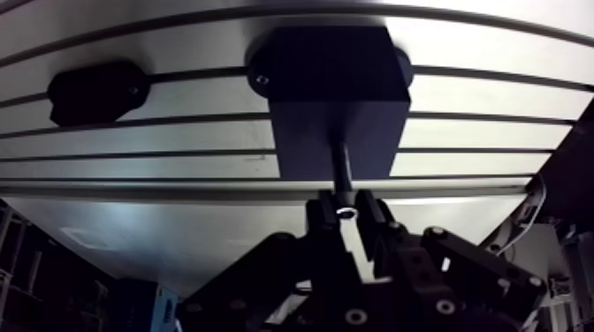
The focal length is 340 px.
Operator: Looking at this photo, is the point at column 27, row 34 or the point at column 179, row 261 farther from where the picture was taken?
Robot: The point at column 179, row 261 is further.
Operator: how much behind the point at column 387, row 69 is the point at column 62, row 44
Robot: 0.039 m farther.
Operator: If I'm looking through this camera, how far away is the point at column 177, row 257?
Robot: Close to 0.573 m.
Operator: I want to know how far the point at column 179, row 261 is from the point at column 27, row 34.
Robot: The distance is about 0.483 m.
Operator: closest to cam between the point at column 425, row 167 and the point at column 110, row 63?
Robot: The point at column 110, row 63 is in front.
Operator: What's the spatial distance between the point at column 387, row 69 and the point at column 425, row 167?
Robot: Around 0.188 m, point to point.
